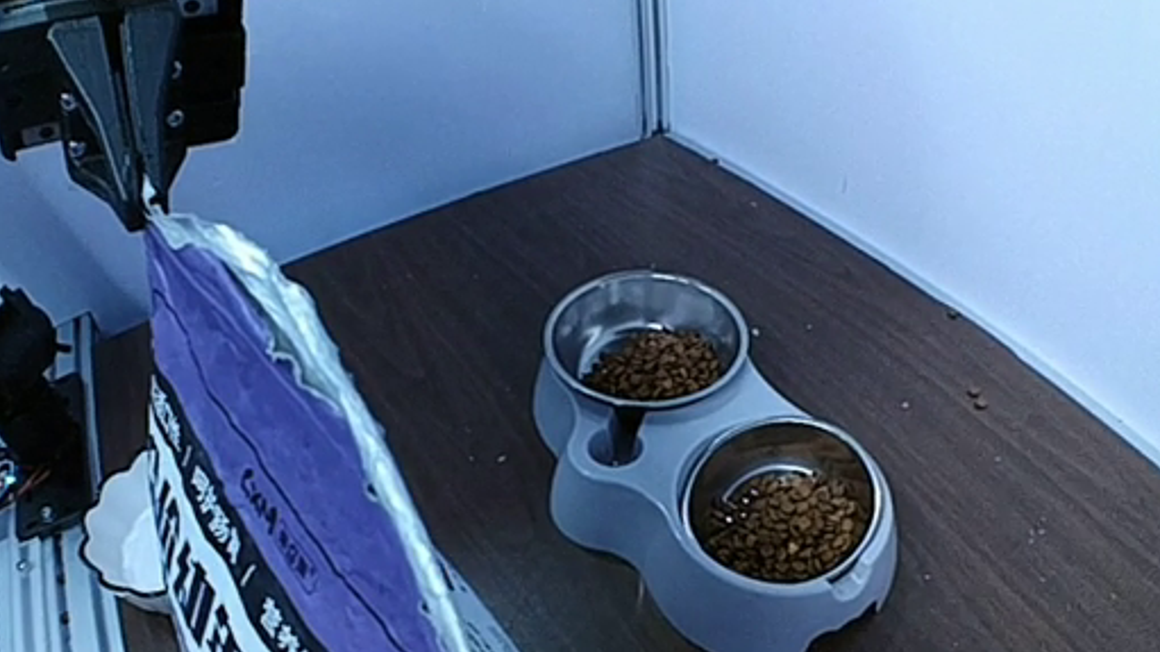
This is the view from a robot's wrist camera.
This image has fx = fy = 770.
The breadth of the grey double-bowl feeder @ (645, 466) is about 14.7 centimeters.
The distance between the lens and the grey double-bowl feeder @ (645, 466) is 44.8 centimeters.
